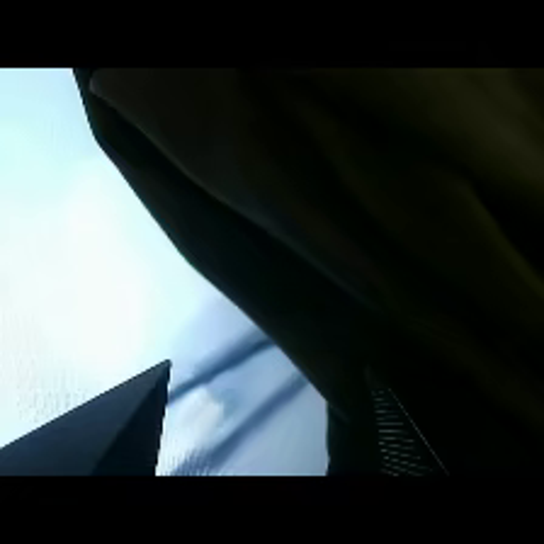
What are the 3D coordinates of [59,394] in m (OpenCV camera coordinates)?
(-0.055, 0.032, 0.165)

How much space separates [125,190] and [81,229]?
0.020 meters

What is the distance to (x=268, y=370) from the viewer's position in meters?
0.209

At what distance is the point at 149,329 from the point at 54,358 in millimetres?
31

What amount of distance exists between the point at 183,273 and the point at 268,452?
7.0 centimetres

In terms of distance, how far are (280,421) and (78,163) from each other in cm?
11.1

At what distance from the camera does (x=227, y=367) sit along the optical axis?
199 mm

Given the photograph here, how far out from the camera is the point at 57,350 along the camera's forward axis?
0.166 meters

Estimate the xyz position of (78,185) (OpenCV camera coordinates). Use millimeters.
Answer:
(-52, -29, 175)

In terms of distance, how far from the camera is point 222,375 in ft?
0.648

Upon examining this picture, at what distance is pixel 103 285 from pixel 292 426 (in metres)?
0.087

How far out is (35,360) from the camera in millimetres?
162

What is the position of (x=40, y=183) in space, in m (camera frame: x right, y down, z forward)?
(-0.062, -0.028, 0.169)

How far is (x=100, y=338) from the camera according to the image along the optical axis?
0.571ft

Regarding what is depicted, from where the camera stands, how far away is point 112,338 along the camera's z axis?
176 millimetres

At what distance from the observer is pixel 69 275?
17.0 cm

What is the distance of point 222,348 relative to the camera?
19.9 cm

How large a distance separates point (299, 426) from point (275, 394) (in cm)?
1.6
